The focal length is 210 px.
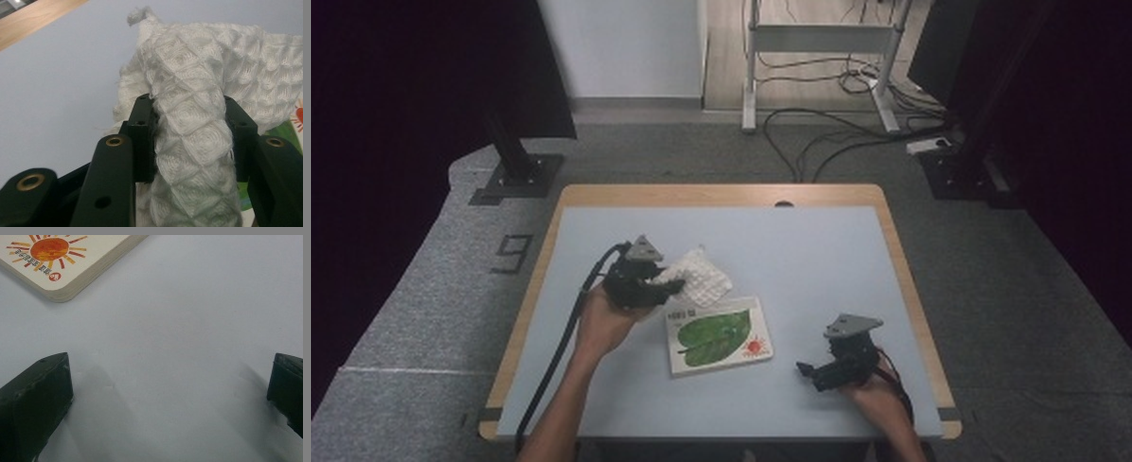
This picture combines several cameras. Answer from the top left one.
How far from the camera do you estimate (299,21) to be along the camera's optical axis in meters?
0.293

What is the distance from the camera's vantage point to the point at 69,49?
0.964 feet

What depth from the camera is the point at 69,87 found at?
26.4 cm

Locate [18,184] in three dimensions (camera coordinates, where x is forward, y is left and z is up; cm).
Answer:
(5.8, 3.6, -1.9)

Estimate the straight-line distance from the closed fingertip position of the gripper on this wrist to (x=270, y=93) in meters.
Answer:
0.053

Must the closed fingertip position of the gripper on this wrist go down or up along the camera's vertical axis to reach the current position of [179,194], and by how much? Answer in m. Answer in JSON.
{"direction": "down", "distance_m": 0.021}

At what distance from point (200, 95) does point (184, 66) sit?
15 millimetres

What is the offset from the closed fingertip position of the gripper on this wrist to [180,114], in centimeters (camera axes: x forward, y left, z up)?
(-3.5, 1.0, 0.6)

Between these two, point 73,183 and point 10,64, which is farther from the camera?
point 10,64

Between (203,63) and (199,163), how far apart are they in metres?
0.042

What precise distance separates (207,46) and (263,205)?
0.066 metres

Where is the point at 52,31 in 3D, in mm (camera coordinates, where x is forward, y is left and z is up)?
(313, 144, 120)

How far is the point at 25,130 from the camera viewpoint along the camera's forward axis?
24.1 centimetres

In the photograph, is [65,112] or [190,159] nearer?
[190,159]

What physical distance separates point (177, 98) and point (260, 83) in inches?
2.64

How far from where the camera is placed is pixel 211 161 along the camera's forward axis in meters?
0.067

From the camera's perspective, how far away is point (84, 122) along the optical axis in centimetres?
24.0

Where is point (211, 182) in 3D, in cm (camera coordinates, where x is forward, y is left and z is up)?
(6.7, -2.0, -2.3)

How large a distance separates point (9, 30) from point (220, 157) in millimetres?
398

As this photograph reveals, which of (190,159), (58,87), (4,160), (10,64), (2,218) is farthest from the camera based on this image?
(10,64)

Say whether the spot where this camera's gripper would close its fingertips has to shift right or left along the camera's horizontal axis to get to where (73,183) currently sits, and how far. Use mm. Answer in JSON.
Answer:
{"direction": "left", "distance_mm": 46}

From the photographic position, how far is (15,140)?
23.6cm

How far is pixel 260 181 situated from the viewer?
6.2cm

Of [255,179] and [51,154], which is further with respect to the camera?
[51,154]

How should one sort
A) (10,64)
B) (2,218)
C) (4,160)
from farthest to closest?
1. (10,64)
2. (4,160)
3. (2,218)

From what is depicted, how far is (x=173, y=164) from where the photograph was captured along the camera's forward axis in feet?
0.235

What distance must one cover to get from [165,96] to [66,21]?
30.5 centimetres
